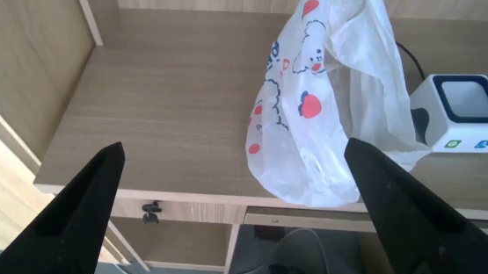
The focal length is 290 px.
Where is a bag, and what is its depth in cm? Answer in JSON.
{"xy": [322, 104], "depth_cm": 32.0}
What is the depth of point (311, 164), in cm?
33.8
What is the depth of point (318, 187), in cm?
34.4
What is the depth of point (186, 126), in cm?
48.4
